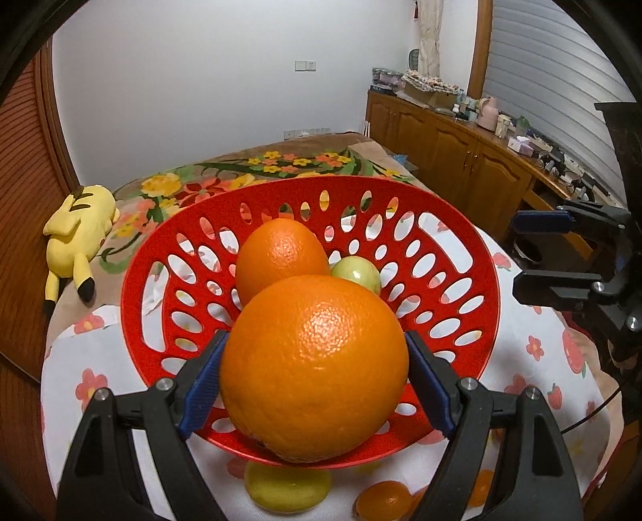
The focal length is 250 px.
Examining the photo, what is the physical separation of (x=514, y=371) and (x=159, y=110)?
208.0cm

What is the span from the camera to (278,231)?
7.35 inches

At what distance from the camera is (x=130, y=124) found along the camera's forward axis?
115.4 centimetres

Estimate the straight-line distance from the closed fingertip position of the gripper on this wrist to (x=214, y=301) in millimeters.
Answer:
103

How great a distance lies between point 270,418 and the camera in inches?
2.80

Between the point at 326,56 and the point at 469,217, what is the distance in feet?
5.223

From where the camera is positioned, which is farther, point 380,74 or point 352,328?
point 380,74

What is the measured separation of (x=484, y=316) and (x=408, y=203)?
0.409 ft

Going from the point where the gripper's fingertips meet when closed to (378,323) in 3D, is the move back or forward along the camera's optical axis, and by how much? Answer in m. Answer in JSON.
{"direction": "back", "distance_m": 0.041}

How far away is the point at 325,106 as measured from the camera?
1749 mm

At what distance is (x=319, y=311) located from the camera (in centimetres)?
8.7

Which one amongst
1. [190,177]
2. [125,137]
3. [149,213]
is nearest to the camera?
[149,213]

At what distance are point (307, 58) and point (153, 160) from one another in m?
1.406

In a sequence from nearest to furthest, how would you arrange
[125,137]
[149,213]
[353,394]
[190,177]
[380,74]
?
[353,394]
[149,213]
[190,177]
[125,137]
[380,74]

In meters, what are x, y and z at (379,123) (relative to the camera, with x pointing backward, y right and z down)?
(-1.801, 0.513, -1.213)

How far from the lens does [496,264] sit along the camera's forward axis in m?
0.292

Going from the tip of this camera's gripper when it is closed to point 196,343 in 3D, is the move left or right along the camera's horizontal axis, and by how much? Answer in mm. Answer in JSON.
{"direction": "left", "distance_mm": 84}

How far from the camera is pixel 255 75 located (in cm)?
135.1

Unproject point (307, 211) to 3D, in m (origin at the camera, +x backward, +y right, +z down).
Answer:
(-0.256, -0.012, -0.057)

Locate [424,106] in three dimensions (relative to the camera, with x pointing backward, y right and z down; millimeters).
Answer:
(-1300, 714, -1076)

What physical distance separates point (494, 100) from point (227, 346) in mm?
1840

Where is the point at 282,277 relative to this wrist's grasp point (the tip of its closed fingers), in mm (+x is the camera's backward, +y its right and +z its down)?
(-40, -25, -27)

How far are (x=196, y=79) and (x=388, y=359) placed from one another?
1931 mm

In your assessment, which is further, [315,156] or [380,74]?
[380,74]

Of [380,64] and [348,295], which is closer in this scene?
[348,295]

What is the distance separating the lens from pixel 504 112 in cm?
110.8

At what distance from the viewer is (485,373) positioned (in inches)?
7.41
